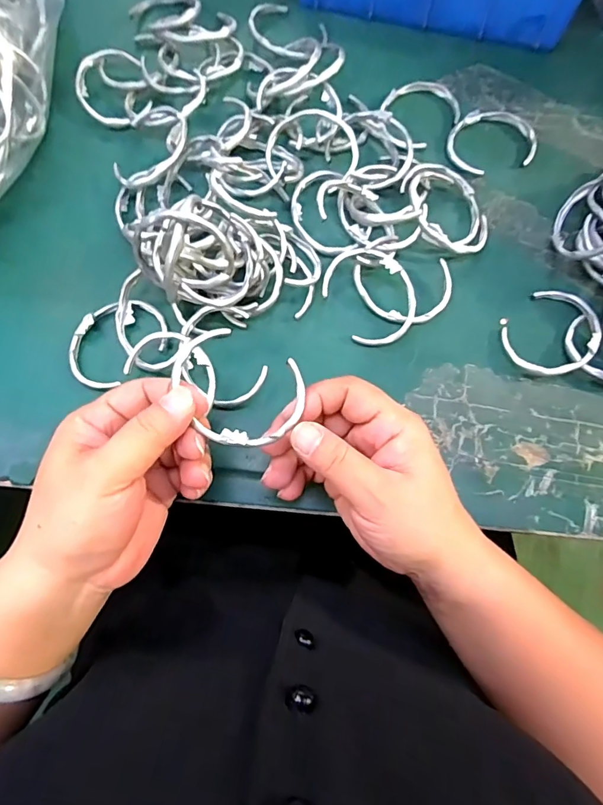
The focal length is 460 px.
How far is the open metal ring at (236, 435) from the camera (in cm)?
23.4
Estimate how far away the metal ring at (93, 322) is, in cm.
30.6
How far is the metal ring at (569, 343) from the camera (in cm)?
30.6
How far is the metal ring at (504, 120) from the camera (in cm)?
35.3
